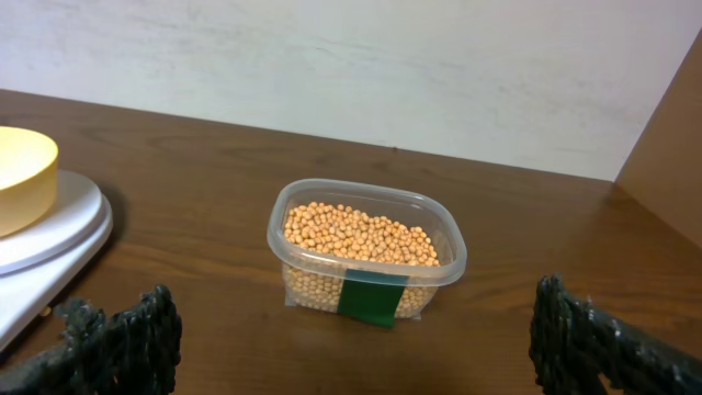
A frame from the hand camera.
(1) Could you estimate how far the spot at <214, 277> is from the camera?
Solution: About 312mm
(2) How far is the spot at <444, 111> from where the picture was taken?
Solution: About 583mm
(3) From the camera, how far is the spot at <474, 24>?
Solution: About 516mm
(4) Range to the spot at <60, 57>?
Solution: About 538mm
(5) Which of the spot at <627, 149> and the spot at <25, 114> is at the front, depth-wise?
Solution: The spot at <25, 114>
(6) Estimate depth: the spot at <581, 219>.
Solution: About 499mm
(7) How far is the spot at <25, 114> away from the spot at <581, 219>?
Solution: About 823mm
